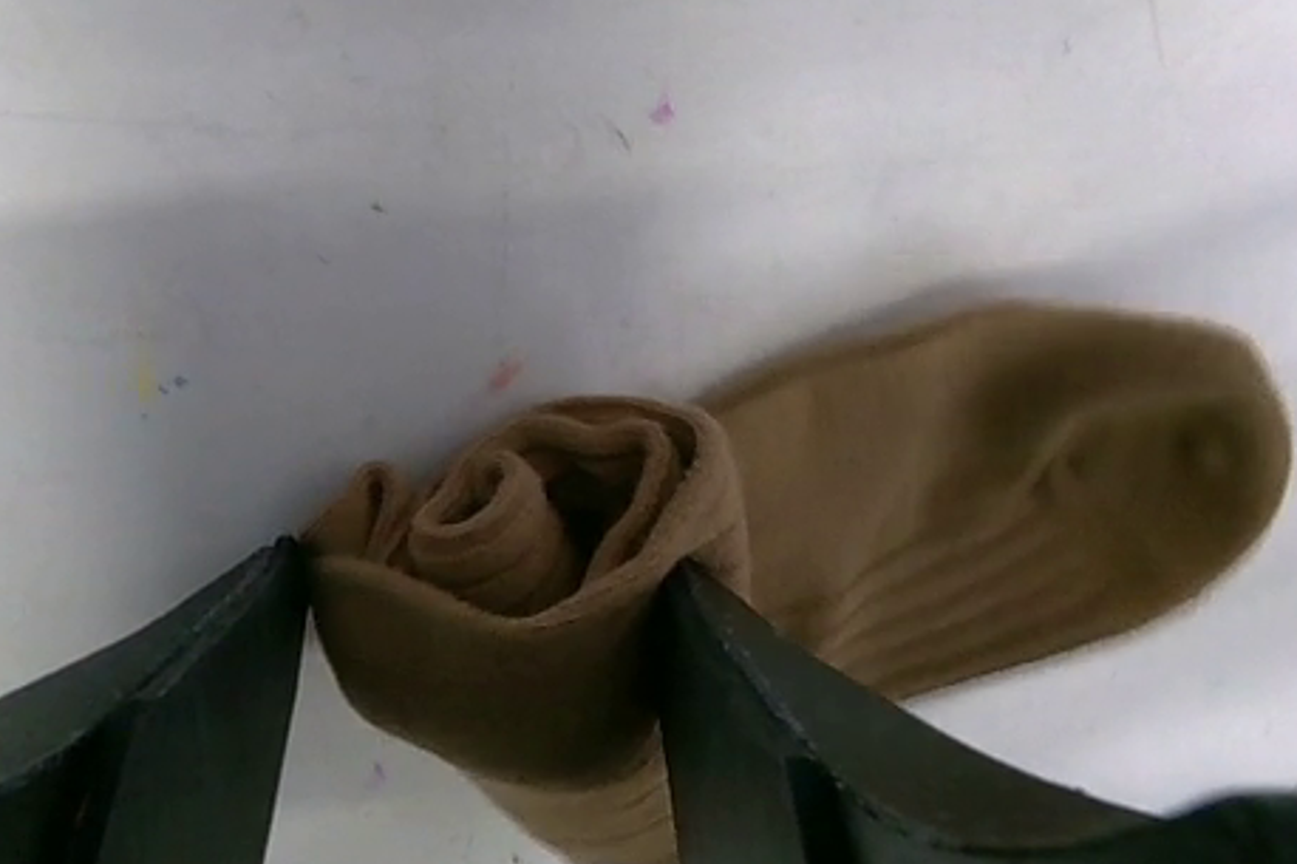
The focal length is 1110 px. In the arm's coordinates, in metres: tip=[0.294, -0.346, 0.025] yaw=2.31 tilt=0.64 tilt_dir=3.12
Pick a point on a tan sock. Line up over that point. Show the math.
Tan sock: pixel (1035, 468)
Where the gripper would land: (475, 575)
Error right in the picture ≈ 0.101 m
Error up in the picture ≈ -0.003 m
Picture right, in the arm's axes = (cos(yaw), sin(yaw)) = (cos(2.31), sin(2.31)) = (-0.674, 0.739)
Picture up, in the arm's axes = (-sin(yaw), cos(yaw)) = (-0.739, -0.674)
Move = error right × picture right + error up × picture up = 0.101 × (-0.674, 0.739) + (-0.003) × (-0.739, -0.674) = (-0.066, 0.077) m
New position = tip + move = (0.294, -0.346) + (-0.066, 0.077) = (0.228, -0.269) m
Distance to move = √((-0.066)² + 0.077²) = 0.101 m
Lined up already (within 0.02 m)? 0.101 ≥ 0.02, so no
